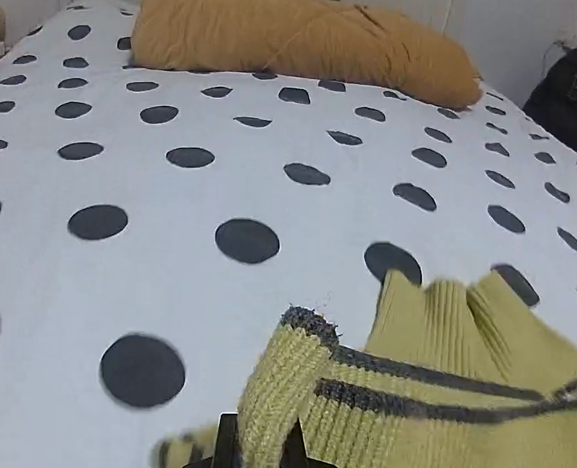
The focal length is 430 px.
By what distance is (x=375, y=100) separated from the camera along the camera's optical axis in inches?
33.83

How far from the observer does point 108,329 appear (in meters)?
0.278

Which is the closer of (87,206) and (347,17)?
(87,206)

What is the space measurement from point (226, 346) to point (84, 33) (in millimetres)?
994

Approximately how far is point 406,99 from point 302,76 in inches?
9.43

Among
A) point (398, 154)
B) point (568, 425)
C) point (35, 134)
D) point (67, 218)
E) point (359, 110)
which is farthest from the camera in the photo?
point (359, 110)

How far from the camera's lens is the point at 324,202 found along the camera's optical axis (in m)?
0.471

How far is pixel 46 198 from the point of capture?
0.394 metres

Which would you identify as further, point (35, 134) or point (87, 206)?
point (35, 134)

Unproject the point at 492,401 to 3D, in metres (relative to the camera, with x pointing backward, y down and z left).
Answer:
(-0.268, 0.114, -0.150)

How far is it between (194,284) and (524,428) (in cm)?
27.5

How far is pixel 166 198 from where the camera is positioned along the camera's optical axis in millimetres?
426

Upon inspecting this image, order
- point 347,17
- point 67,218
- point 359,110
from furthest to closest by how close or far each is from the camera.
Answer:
point 347,17
point 359,110
point 67,218

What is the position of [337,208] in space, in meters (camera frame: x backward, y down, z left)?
(-0.467, -0.029, -0.054)

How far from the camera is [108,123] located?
1.878 feet

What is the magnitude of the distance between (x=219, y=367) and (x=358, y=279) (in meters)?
0.155

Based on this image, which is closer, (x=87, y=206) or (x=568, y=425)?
(x=568, y=425)

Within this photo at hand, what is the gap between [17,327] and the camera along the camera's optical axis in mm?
260

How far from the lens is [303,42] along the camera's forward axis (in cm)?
87.2

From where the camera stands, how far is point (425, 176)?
58.9 centimetres

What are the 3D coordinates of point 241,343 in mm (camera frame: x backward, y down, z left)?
(-293, 77, 33)

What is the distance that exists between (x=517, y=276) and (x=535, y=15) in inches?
71.14

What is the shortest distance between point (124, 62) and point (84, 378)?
0.822 metres
